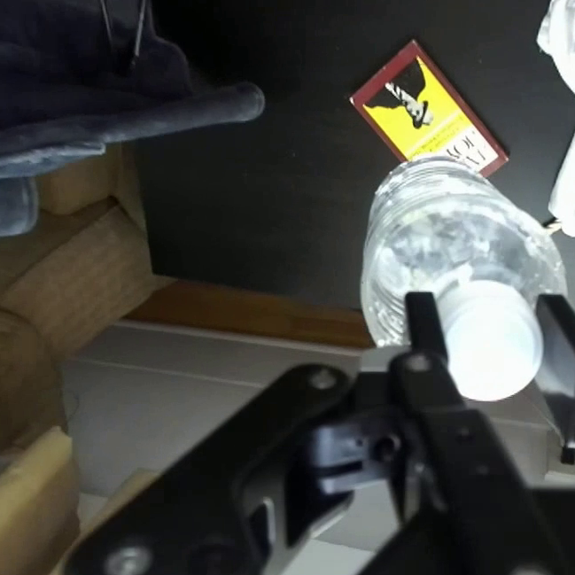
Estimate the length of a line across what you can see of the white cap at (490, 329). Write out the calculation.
Physical size ≈ 3.1 cm
Opposite edges: (482, 280), (503, 399)
Size in pixels = √((503 − 482)² + (399 − 280)²) = 121 px
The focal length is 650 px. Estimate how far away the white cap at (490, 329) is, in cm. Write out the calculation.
Distance from the camera = focal length × physical size / size in pixels = 650 × 3.1 / 121 = 16.7 cm
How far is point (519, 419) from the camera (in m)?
1.300
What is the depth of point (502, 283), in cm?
18.5
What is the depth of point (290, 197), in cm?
90.3
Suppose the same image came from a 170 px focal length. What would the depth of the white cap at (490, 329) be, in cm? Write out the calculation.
Distance from the camera = focal length × physical size / size in pixels = 170 × 3.1 / 121 = 4.4 cm
